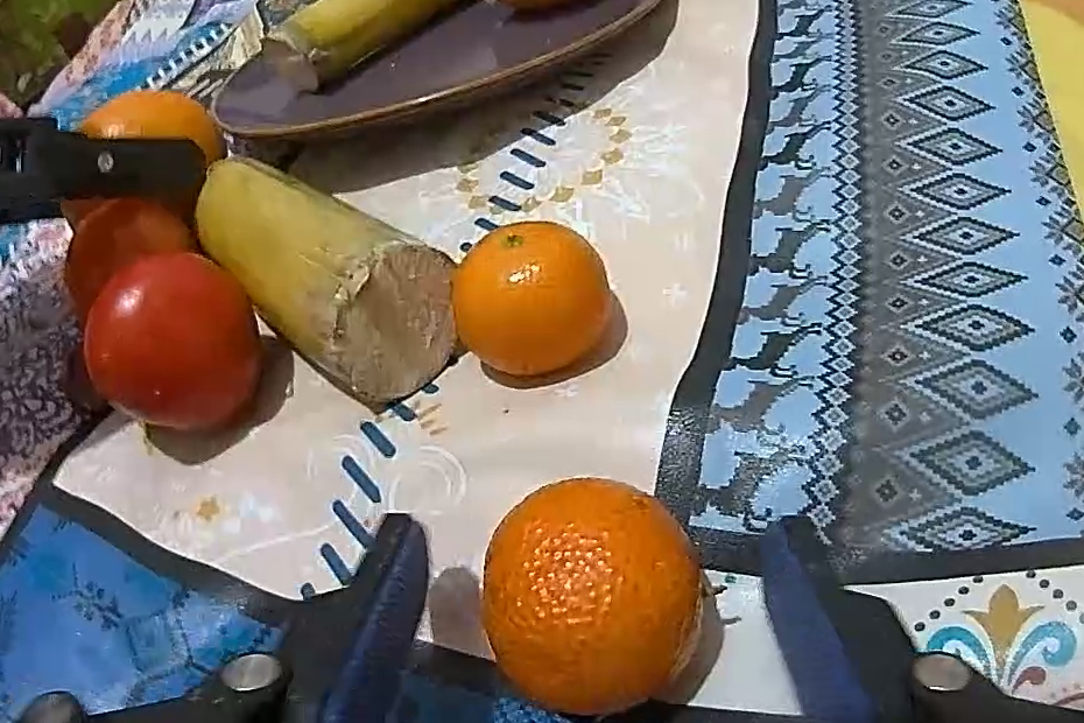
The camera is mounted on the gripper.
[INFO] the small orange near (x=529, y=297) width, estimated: 3.3 centimeters
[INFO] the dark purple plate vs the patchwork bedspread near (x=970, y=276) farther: the dark purple plate
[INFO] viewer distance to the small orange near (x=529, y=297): 14.5 centimeters
